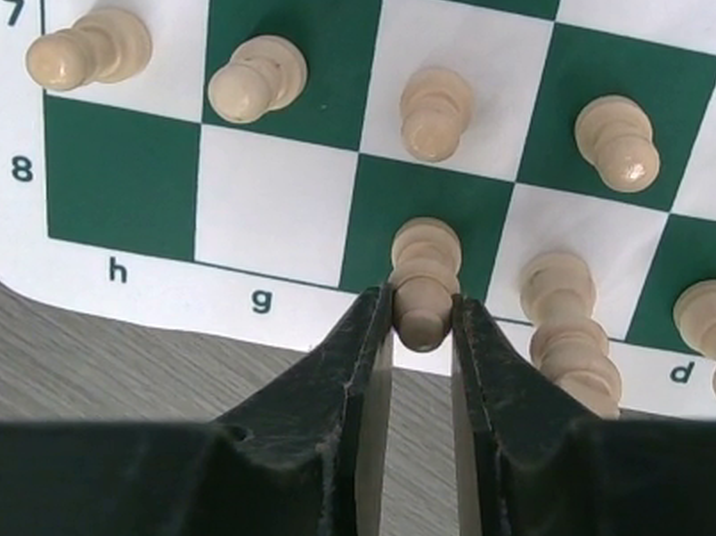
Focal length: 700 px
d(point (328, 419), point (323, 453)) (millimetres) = 14
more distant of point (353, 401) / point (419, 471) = point (419, 471)
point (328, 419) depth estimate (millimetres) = 83
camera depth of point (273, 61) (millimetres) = 144
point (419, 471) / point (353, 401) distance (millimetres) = 121
